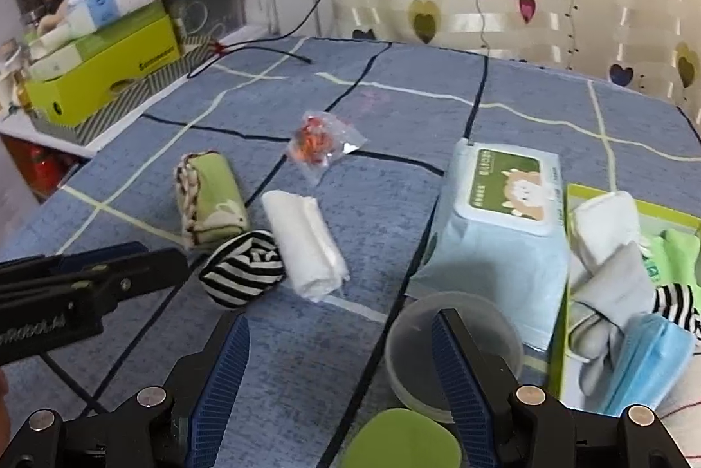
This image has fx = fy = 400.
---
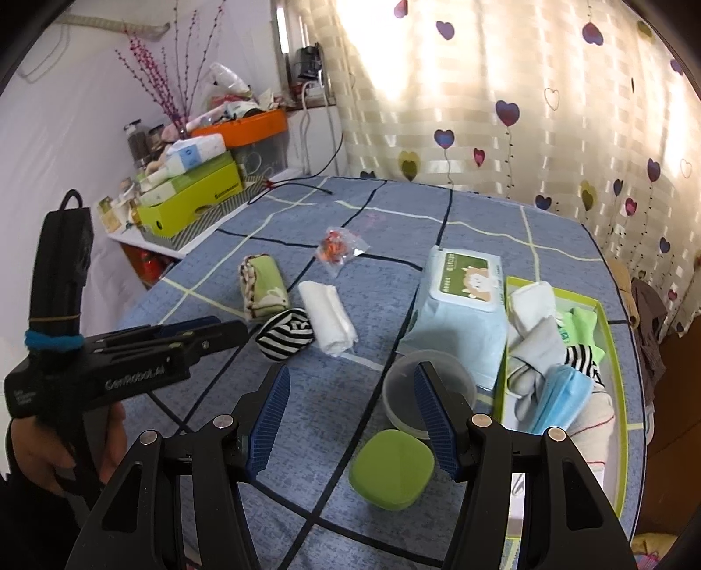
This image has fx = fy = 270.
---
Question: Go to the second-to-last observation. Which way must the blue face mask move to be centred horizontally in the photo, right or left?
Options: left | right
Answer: left

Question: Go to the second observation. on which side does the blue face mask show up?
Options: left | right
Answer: right

